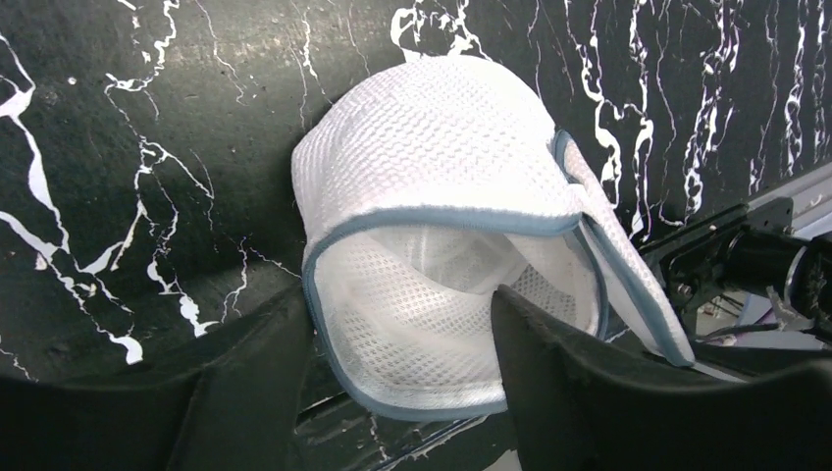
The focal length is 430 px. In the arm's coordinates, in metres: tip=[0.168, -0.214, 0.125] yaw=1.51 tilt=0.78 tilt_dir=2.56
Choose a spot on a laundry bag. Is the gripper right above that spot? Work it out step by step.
Laundry bag: at (454, 205)
Where the gripper would land: (373, 269)
Gap right in the image: about 0.005 m
Gap up in the image: about 0.032 m
Image right, in the arm's axes = (cos(yaw), sin(yaw)) = (cos(1.51), sin(1.51)) = (0.061, 0.998)
Image up, in the arm's axes = (-sin(yaw), cos(yaw)) = (-0.998, 0.061)
Move = gap right * image right + gap up * image up = 0.005 * (0.061, 0.998) + 0.032 * (-0.998, 0.061) = (-0.032, 0.007) m
Target = tip + move = (0.168, -0.214) + (-0.032, 0.007) = (0.136, -0.207) m
Length of the move = sqrt((-0.032)^2 + 0.007^2) = 0.033 m
Lined up (within 0.02 m)? 0.033 >= 0.02, so no
